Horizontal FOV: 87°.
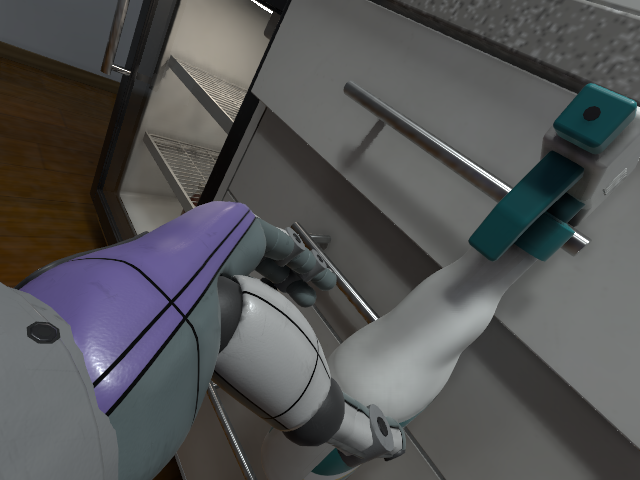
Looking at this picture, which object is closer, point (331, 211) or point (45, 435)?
point (45, 435)

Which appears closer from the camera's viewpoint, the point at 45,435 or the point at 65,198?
the point at 45,435

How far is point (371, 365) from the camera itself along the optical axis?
0.576ft

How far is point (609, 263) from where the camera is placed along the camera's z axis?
197mm

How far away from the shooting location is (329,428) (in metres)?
0.10

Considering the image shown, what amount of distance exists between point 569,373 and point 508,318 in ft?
0.14

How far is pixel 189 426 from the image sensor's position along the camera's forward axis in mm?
69

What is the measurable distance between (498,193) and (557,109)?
0.249ft

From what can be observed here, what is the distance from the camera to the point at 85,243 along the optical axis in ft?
3.43

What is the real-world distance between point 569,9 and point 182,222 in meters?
0.26

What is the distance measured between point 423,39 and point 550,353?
25.2cm

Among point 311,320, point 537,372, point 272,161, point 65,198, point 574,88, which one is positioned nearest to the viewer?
point 574,88

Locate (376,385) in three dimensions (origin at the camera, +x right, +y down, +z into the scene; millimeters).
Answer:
(29, 74, 172)

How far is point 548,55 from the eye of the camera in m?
0.21

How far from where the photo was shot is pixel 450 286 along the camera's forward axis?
0.18 metres

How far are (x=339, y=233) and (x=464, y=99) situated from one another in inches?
6.90

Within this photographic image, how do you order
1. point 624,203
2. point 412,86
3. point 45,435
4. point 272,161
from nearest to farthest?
point 45,435, point 624,203, point 412,86, point 272,161

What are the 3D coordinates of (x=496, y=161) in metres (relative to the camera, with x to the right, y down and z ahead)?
(0.124, -0.055, 0.238)

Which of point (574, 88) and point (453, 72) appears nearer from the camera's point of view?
point (574, 88)

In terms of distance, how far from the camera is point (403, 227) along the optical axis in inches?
11.16

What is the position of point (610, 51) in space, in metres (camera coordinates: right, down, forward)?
(0.167, -0.109, 0.195)

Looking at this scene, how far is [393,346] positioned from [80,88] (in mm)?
2375

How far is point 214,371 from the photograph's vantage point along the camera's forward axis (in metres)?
0.09
